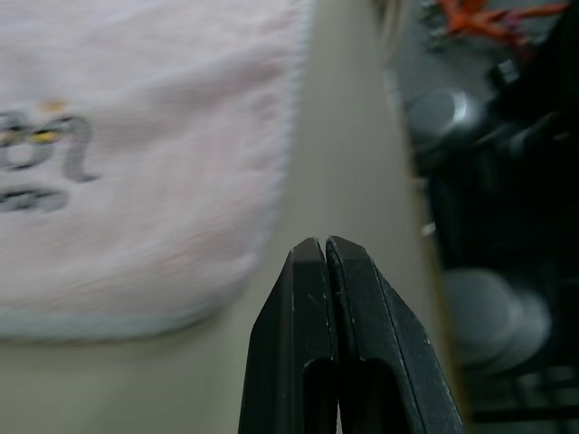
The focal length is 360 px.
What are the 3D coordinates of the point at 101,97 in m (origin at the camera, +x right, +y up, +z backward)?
(-0.086, 0.056, -0.162)

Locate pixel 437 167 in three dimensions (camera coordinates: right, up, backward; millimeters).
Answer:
(177, 63, -430)

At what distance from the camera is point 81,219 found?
0.134 meters

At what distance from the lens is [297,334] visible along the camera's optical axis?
6.1cm

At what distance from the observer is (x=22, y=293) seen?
11.7 centimetres

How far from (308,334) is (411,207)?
5.28 inches

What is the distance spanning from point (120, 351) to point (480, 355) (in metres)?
0.283

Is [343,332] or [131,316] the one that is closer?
[343,332]

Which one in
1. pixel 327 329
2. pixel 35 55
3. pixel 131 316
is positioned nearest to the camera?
pixel 327 329

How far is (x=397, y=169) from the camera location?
0.627 ft

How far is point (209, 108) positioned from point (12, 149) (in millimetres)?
85

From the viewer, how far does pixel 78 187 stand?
0.458ft

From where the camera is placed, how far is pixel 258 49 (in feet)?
0.704

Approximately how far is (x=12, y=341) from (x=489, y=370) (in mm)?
323

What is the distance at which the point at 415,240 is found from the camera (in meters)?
0.171

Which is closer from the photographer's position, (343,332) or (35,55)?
(343,332)

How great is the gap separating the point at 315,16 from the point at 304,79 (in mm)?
73

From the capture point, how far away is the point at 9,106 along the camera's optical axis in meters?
0.151

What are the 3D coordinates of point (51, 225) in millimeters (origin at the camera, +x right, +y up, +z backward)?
(-88, -2, -130)

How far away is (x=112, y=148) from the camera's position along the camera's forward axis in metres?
0.152

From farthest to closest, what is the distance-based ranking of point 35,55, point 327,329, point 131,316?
point 35,55 > point 131,316 > point 327,329

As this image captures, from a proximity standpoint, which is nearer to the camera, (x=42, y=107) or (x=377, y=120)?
(x=42, y=107)

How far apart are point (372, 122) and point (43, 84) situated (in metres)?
0.165
